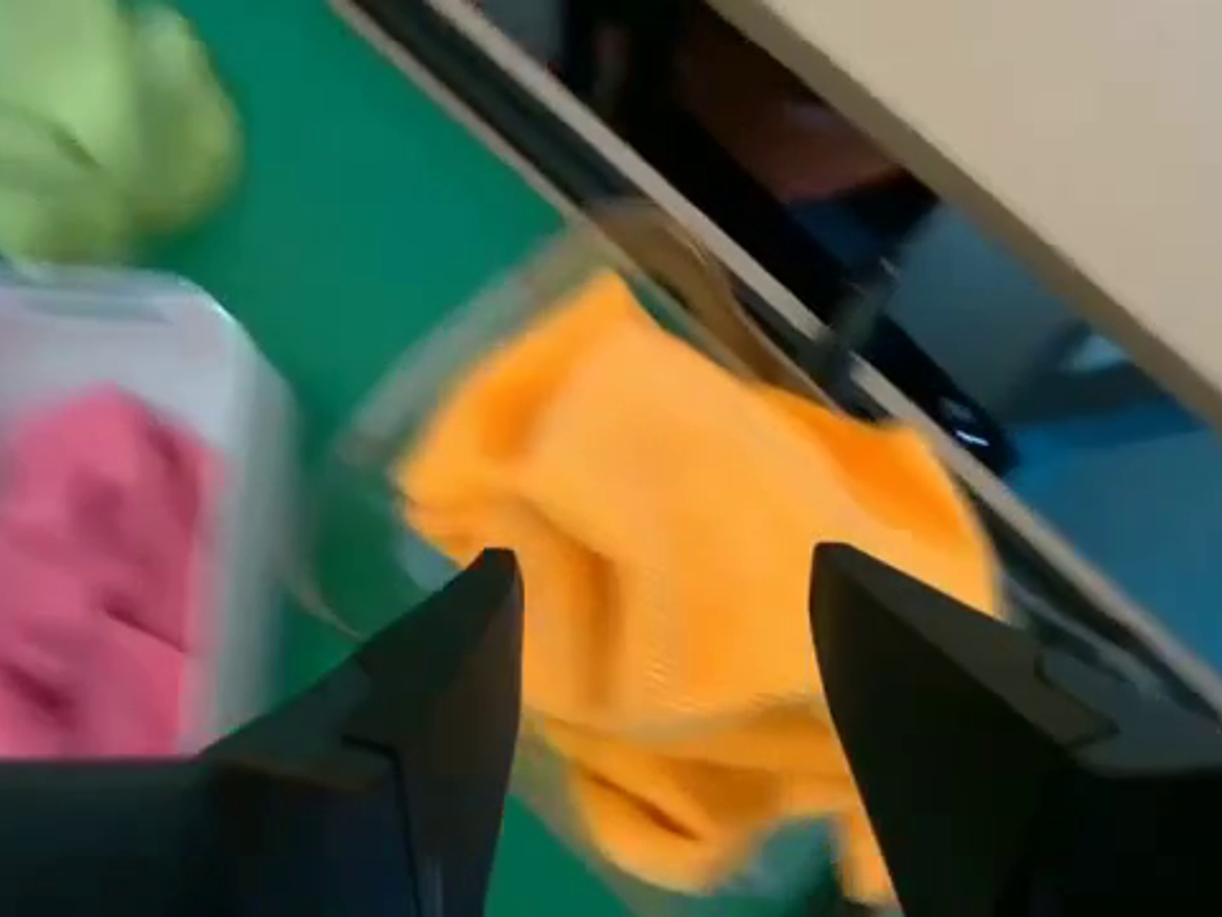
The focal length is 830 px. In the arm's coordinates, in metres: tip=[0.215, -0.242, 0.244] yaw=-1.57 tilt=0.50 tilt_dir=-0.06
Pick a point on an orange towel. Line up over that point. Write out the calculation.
Orange towel: pixel (663, 480)
Spot straight below the gripper: (599, 584)
Offset right in the image ≈ 0.020 m
Offset up in the image ≈ 0.033 m
Image right, in the arm's axes = (cos(yaw), sin(yaw)) = (cos(-1.57), sin(-1.57)) = (0.001, -1.000)
Image up, in the arm's axes = (-sin(yaw), cos(yaw)) = (1.000, 0.001)
Move = offset right × image right + offset up × image up = 0.020 × (0.001, -1.000) + 0.033 × (1.000, 0.001) = (0.033, -0.020) m
Goal = tip + move = (0.215, -0.242) + (0.033, -0.020) = (0.248, -0.262) m
Length of the move = √(0.033² + (-0.020)²) = 0.039 m
Already lined up (within 0.02 m)? 0.039 ≥ 0.02, so no
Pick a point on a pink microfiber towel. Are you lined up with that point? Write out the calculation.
Pink microfiber towel: pixel (21, 610)
Spot straight below the gripper: (599, 584)
Offset right in the image ≈ -0.198 m
Offset up in the image ≈ -0.010 m
Image right, in the arm's axes = (cos(yaw), sin(yaw)) = (cos(-1.57), sin(-1.57)) = (0.001, -1.000)
Image up, in the arm's axes = (-sin(yaw), cos(yaw)) = (1.000, 0.001)
Move = offset right × image right + offset up × image up = -0.198 × (0.001, -1.000) + (-0.010) × (1.000, 0.001) = (-0.010, 0.198) m
Goal = tip + move = (0.215, -0.242) + (-0.010, 0.198) = (0.205, -0.044) m
Length of the move = √((-0.010)² + 0.198²) = 0.198 m
Lined up (within 0.02 m)? 0.198 ≥ 0.02, so no
